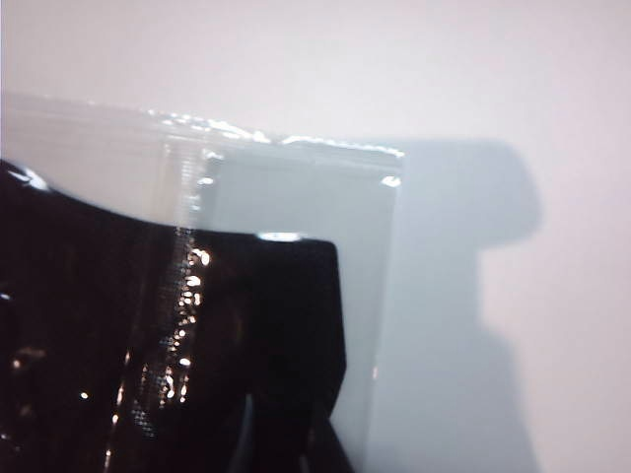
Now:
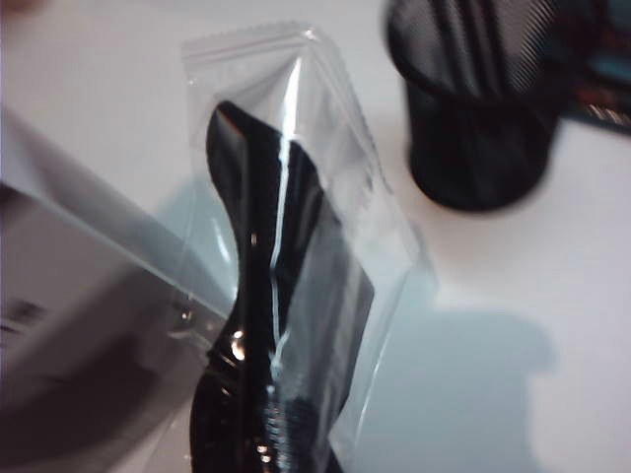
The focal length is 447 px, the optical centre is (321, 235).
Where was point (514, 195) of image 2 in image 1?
out of view
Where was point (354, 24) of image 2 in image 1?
out of view
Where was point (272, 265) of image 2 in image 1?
moved
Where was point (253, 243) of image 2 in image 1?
moved
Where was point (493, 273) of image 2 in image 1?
out of view
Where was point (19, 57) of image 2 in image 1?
out of view
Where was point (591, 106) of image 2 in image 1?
out of view
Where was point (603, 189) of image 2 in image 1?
out of view
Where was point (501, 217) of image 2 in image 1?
out of view
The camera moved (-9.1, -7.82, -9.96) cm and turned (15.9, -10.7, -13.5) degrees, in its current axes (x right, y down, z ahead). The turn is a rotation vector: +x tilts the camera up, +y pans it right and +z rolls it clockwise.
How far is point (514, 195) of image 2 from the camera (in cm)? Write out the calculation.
In image 1: out of view, so can't triangulate
Depth by eye ≈ 25.3 cm
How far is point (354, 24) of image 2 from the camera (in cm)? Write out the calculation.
In image 1: out of view, so can't triangulate
Depth by eye ≈ 32.5 cm
